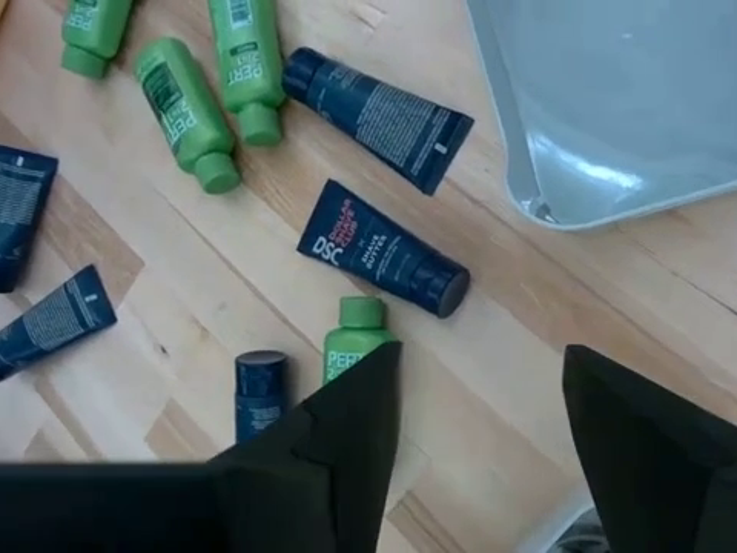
If the gripper pulled the glossy dark navy plastic tube located at <72, 314> sideways toward itself, which way would the glossy dark navy plastic tube located at <72, 314> slide, right or left, from the camera's view?
(a) right
(b) left
a

In 'from the camera, the dark navy shave-butter tube located at <410, 131> is on the ___ of the glossy dark navy plastic tube located at <72, 314>', which option is correct, right or left?
(a) left
(b) right
b

Is the small bright green bottle located at <352, 340> inside a full-height crop that spans from the image's right edge to the gripper?
(a) no
(b) yes
a

If this image were spun half a turn, would the gripper appear right of the small bright green bottle located at <352, 340>?
(a) yes
(b) no
b

